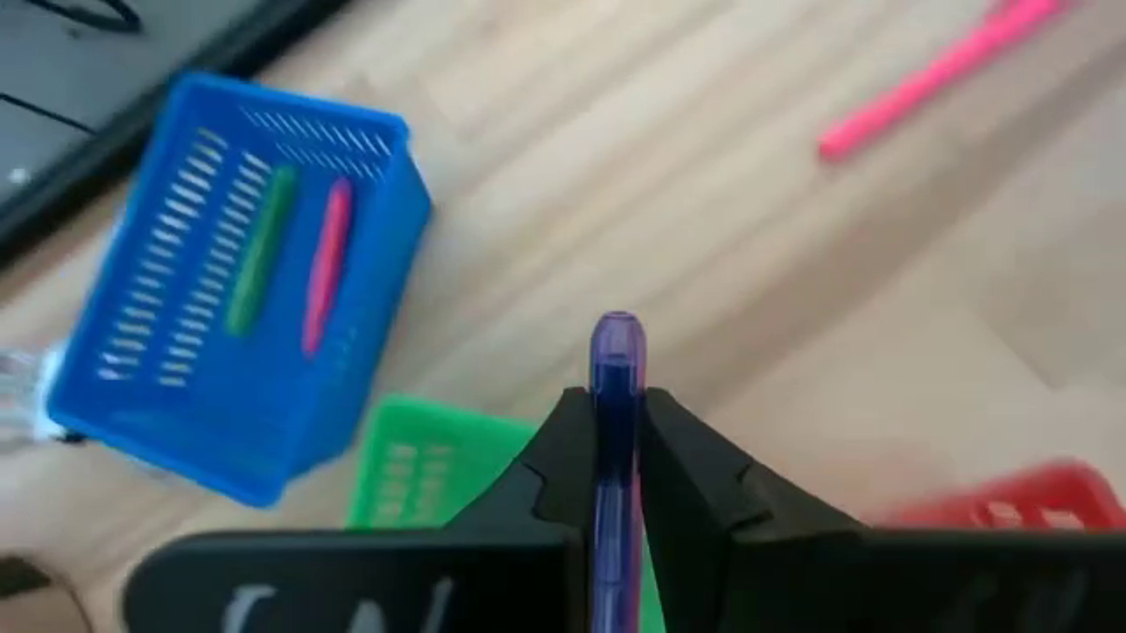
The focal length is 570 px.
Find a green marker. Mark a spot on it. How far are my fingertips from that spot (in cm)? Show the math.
Where the fingertips would meet: pixel (620, 421), depth ≈ 11.0 cm
Green marker: pixel (278, 196), depth ≈ 27.6 cm
Forward = object depth − fingertip depth = 27.6 − 11.0 = 16.6 cm
Right of the fingertips ≈ -15.1 cm
Down from the fingertips ≈ -8.0 cm
Straight-line distance = √(forward² + right² + down²) = √(16.6² + (-15.1)² + (-8.0)²) = 23.8 cm
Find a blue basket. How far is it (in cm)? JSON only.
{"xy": [213, 403], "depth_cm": 26.9}
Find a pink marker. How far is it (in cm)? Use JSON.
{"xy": [940, 78], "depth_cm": 22.9}
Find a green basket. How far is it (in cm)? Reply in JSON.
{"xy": [440, 449], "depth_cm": 23.1}
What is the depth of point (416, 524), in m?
0.222
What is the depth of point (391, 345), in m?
0.262
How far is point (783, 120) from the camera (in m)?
0.244
